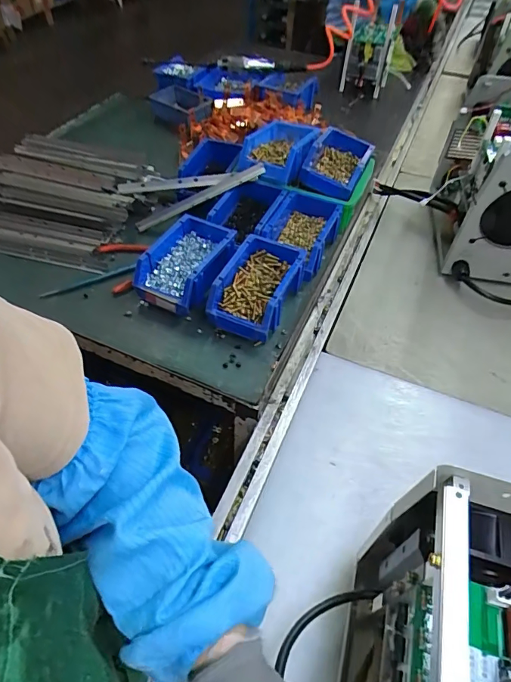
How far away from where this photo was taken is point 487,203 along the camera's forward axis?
0.638m

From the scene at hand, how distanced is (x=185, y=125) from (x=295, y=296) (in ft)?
1.932

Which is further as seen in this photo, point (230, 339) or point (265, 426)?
point (230, 339)

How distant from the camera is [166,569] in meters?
0.289

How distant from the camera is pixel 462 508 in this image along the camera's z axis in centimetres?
28.5

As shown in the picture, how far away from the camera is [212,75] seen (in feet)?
4.072

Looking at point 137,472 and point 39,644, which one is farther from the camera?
point 137,472

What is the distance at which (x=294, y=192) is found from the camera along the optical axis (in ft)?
2.564

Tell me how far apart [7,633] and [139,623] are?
0.397ft

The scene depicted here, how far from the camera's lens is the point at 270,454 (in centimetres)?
55.0

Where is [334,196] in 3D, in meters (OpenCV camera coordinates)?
(0.143, -0.261, 0.772)

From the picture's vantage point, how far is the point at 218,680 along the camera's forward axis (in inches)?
10.23

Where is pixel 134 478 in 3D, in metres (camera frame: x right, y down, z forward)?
(-0.088, 0.099, 0.310)

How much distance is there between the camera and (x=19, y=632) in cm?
18.4

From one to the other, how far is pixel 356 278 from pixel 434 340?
17.5 cm

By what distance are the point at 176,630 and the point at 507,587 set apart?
210 mm

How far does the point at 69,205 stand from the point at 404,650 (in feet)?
2.721

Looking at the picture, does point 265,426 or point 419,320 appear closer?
point 265,426

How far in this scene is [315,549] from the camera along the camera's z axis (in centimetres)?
48.8

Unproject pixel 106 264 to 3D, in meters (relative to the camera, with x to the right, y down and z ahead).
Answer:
(-0.257, -0.133, 0.741)

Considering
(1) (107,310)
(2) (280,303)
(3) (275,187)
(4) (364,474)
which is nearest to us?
(4) (364,474)

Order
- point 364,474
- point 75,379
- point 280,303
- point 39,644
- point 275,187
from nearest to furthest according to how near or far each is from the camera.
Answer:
point 39,644 → point 75,379 → point 364,474 → point 280,303 → point 275,187

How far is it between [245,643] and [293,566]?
22.4cm
